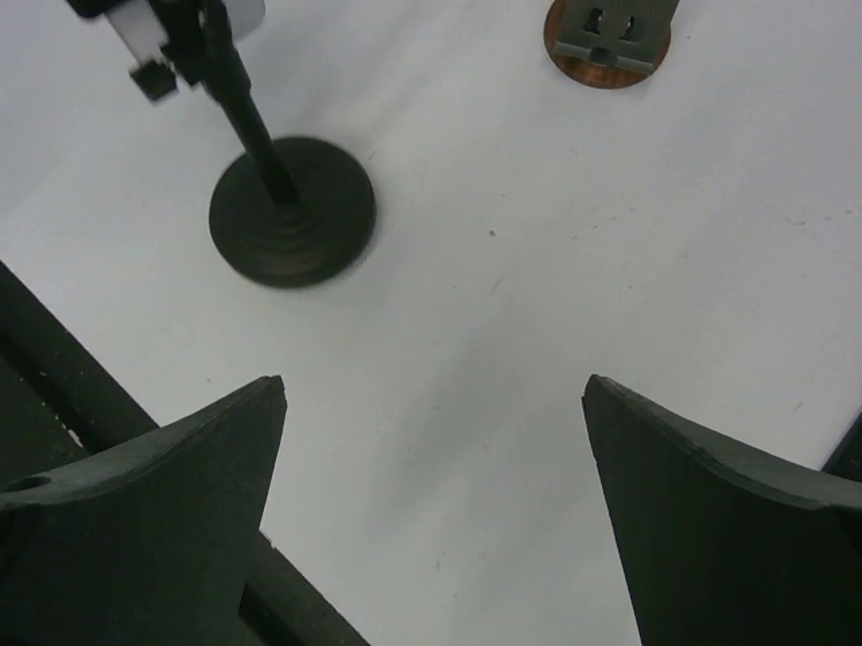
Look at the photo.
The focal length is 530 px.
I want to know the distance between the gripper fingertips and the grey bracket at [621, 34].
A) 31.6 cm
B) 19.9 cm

A

